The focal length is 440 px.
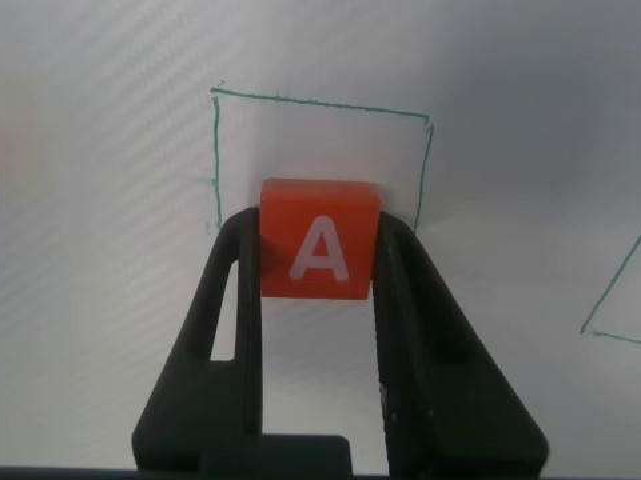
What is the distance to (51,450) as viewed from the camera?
0.176 m

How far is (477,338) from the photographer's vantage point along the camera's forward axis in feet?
0.281

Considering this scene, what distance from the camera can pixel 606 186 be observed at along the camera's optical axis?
0.124 metres

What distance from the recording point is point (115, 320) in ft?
0.471

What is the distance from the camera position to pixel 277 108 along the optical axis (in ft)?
0.368

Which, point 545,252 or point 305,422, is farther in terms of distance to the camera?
point 305,422

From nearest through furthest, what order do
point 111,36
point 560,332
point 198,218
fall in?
point 111,36, point 198,218, point 560,332

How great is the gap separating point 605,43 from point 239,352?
0.358ft

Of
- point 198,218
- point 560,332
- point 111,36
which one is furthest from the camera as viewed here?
point 560,332

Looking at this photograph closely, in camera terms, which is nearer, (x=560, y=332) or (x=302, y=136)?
(x=302, y=136)

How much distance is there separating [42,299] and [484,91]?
150 mm

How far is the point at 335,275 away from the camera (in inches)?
4.61

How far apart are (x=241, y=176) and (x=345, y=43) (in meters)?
0.044

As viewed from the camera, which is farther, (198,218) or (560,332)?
(560,332)

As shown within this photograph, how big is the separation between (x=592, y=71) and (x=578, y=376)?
0.102m

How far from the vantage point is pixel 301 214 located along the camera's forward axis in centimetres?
11.1

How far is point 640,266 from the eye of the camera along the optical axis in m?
0.136

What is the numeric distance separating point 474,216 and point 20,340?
6.32 inches

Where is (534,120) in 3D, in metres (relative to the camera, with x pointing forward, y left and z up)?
(0.116, -0.054, 0.030)

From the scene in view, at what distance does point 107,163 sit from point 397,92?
0.267 feet

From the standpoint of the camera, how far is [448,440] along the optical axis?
0.066 m

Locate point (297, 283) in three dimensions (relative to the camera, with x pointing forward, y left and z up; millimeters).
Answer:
(117, 7, -12)

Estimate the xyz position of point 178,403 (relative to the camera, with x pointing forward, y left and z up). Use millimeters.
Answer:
(69, 24, -27)
